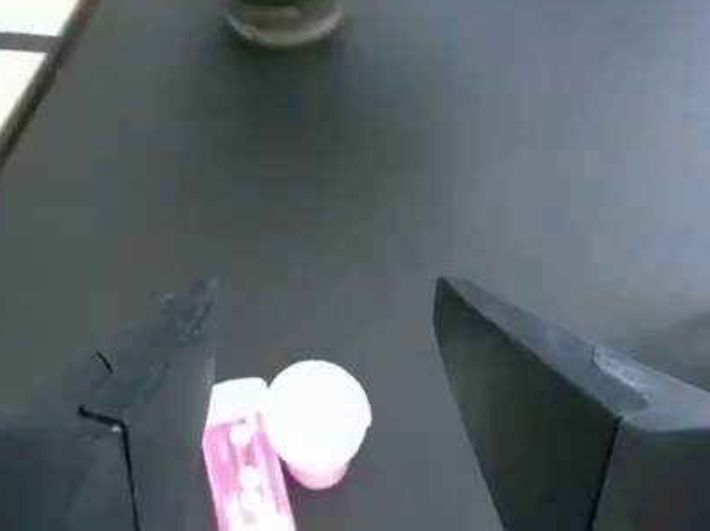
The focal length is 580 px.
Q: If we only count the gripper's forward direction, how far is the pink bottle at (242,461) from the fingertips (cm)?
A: 4.6 cm
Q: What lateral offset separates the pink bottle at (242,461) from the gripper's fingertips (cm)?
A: 2.3 cm left
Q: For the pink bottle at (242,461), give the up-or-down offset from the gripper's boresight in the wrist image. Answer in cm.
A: 8.0 cm down
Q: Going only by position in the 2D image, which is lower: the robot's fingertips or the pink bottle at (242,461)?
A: the pink bottle at (242,461)
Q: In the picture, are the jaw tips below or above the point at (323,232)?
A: below
